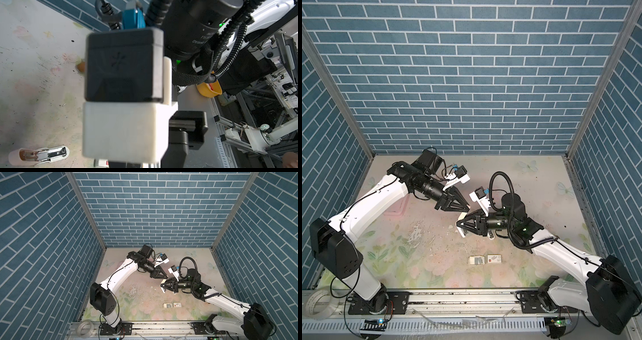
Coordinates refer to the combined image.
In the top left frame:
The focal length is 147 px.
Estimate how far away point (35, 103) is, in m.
0.341
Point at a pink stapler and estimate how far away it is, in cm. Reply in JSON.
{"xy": [39, 155], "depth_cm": 28.6}
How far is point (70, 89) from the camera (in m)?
0.406
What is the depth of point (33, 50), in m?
0.396
